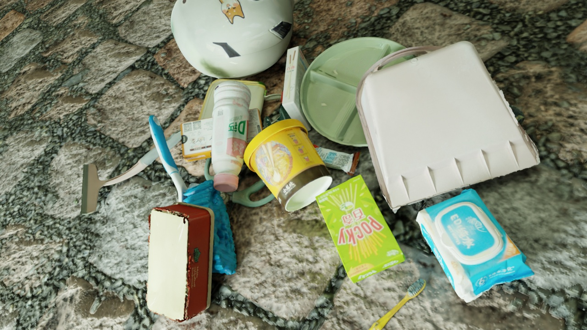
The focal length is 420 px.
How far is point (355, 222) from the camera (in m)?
0.636
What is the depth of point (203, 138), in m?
0.778
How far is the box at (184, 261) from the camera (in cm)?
64.8
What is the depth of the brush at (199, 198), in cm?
72.6
